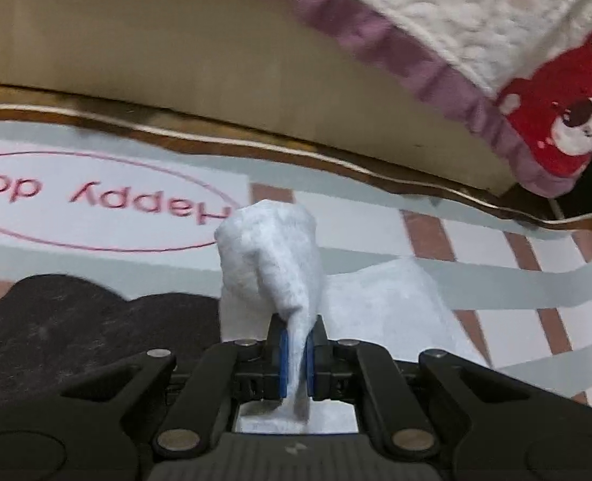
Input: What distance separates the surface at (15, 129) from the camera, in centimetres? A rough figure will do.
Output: Its depth is about 29 centimetres.
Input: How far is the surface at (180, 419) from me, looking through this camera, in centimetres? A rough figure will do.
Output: Somewhere near 7 centimetres.
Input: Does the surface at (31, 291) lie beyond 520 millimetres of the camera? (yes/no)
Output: No.
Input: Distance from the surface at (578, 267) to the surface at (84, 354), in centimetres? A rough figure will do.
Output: About 69 centimetres, straight-line.
